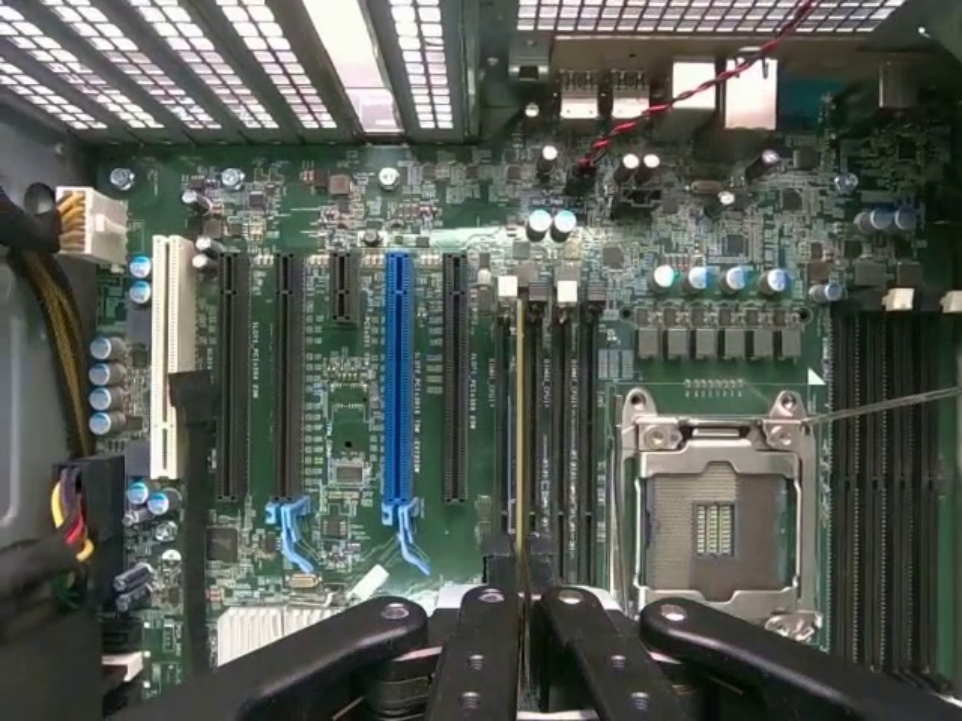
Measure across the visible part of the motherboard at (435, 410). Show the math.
Actual size ≈ 30.2 cm
Opposite edges: (92, 424), (915, 391)
Size in pixels = √((915 - 92)² + (424 - 391)²) = 824 px
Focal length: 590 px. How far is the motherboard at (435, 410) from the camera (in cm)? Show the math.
Depth = focal length · actual size / size in pixels = 590 · 30.2 / 824 = 21.6 cm
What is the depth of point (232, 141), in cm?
22.1
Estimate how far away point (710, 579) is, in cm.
21.6
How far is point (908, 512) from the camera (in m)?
0.217
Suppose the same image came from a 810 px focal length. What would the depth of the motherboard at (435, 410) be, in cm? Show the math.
Depth = focal length · actual size / size in pixels = 810 · 30.2 / 824 = 29.7 cm
